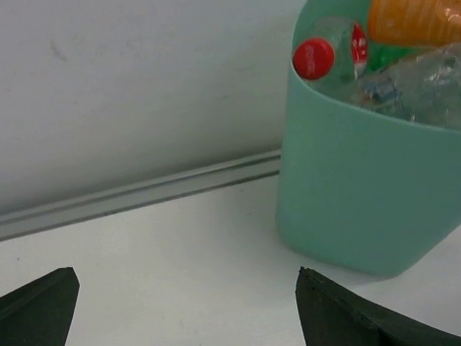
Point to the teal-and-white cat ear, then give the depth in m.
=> I don't see any teal-and-white cat ear in this image.
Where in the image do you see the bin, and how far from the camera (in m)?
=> (373, 189), 0.330 meters
